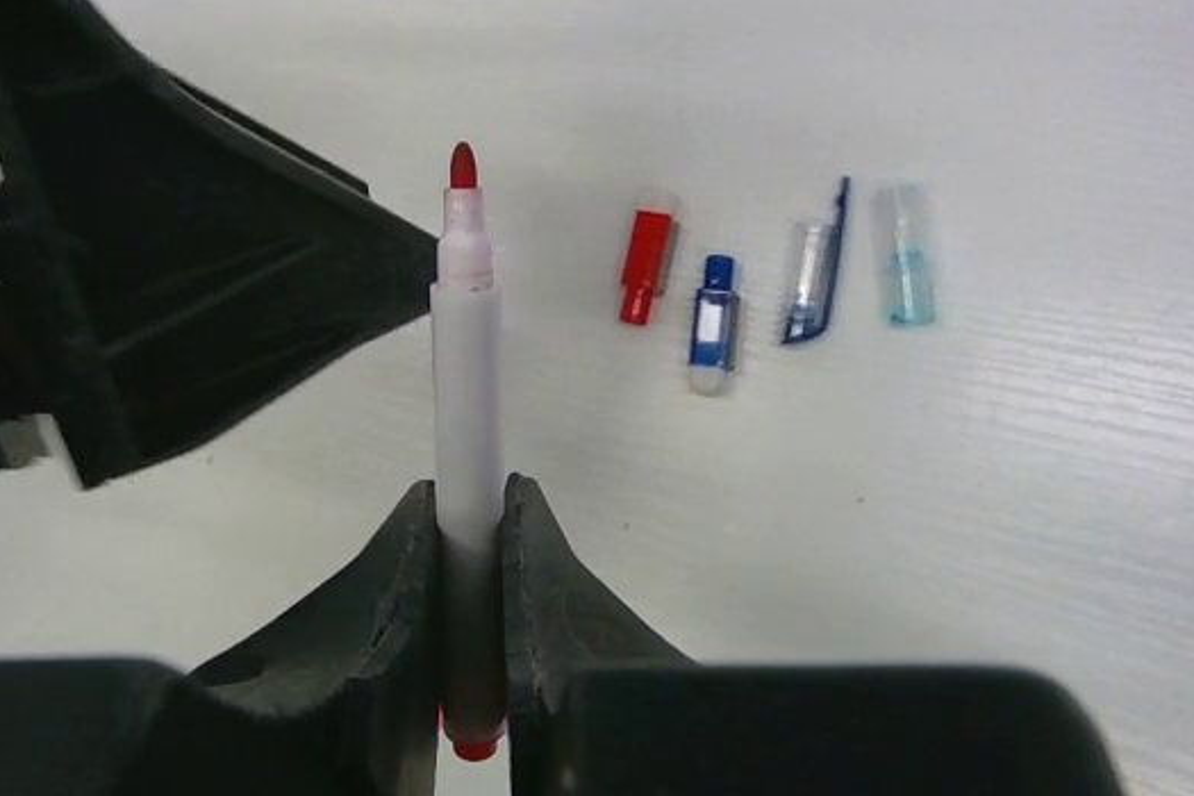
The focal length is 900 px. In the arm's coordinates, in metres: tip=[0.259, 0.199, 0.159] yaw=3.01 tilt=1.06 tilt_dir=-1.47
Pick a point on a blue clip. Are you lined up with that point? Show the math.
Blue clip: at (715, 314)
Going straight down, the gripper lands at: (663, 505)
Offset right in the picture ≈ 0.020 m
Offset up in the picture ≈ 0.054 m
Picture right, in the arm's axes = (cos(yaw), sin(yaw)) = (cos(3.01), sin(3.01)) = (-0.991, 0.131)
Picture up, in the arm's axes = (-sin(yaw), cos(yaw)) = (-0.131, -0.991)
Move = offset right × picture right + offset up × picture up = 0.020 × (-0.991, 0.131) + 0.054 × (-0.131, -0.991) = (-0.027, -0.051) m
Goal = tip + move = (0.259, 0.199) + (-0.027, -0.051) = (0.232, 0.148) m
Length of the move = √((-0.027)² + (-0.051)²) = 0.058 m
Lined up (within 0.02 m)? 0.058 ≥ 0.02, so no
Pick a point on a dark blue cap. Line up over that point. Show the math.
Dark blue cap: at (719, 269)
Going straight down, the gripper lands at: (663, 505)
Offset right in the picture ≈ 0.021 m
Offset up in the picture ≈ 0.067 m
Picture right, in the arm's axes = (cos(yaw), sin(yaw)) = (cos(3.01), sin(3.01)) = (-0.991, 0.131)
Picture up, in the arm's axes = (-sin(yaw), cos(yaw)) = (-0.131, -0.991)
Move = offset right × picture right + offset up × picture up = 0.021 × (-0.991, 0.131) + 0.067 × (-0.131, -0.991) = (-0.030, -0.064) m
Goal = tip + move = (0.259, 0.199) + (-0.030, -0.064) = (0.229, 0.135) m
Length of the move = √((-0.030)² + (-0.064)²) = 0.071 m
Lined up already (within 0.02 m)? 0.071 ≥ 0.02, so no
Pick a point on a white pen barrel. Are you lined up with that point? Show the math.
White pen barrel: at (467, 314)
Going straight down, the gripper lands at: (663, 505)
Offset right in the picture ≈ 0.013 m (as if seen from straight overhead; perspective puts the point's pixel left of the landing spot)
Offset up in the picture ≈ 0.024 m
Picture right, in the arm's axes = (cos(yaw), sin(yaw)) = (cos(3.01), sin(3.01)) = (-0.991, 0.131)
Picture up, in the arm's axes = (-sin(yaw), cos(yaw)) = (-0.131, -0.991)
Move = offset right × picture right + offset up × picture up = 0.013 × (-0.991, 0.131) + 0.024 × (-0.131, -0.991) = (-0.016, -0.022) m
Goal = tip + move = (0.259, 0.199) + (-0.016, -0.022) = (0.243, 0.177) m
Length of the move = √((-0.016)² + (-0.022)²) = 0.027 m
Lined up (within 0.02 m)? 0.027 ≥ 0.02, so no
